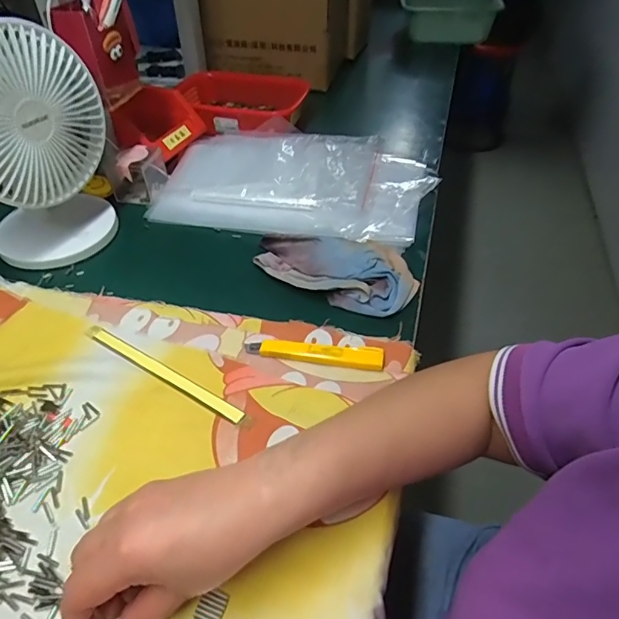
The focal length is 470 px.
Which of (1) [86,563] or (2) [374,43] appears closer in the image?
(1) [86,563]

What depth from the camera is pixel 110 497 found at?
0.344m

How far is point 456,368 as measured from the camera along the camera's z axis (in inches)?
14.13

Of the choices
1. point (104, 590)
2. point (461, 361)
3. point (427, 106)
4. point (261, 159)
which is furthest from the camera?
point (427, 106)

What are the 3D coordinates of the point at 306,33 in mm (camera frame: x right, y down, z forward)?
(-7, -660, 1115)

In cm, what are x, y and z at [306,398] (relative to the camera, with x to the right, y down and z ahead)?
(-0.3, 7.7, 40.2)

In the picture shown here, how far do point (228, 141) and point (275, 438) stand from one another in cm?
47.4

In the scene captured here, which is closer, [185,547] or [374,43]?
[185,547]

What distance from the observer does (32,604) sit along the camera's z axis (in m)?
0.296

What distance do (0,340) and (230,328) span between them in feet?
0.708

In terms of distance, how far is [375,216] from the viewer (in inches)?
22.62

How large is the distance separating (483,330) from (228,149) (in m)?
1.661

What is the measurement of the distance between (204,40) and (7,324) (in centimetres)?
65.1

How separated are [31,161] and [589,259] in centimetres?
189.3

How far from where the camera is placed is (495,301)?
76.89 inches

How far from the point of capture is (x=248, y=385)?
1.363ft

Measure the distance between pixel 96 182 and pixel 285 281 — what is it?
1.047 feet

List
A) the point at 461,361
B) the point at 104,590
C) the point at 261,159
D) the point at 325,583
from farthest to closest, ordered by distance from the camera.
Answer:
1. the point at 261,159
2. the point at 461,361
3. the point at 325,583
4. the point at 104,590

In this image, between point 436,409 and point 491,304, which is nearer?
point 436,409

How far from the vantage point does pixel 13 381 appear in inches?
16.29

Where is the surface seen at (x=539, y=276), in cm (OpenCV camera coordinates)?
(92.2, -13.1, 186.7)

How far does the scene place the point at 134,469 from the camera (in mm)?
357

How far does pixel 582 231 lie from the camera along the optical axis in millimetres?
1722
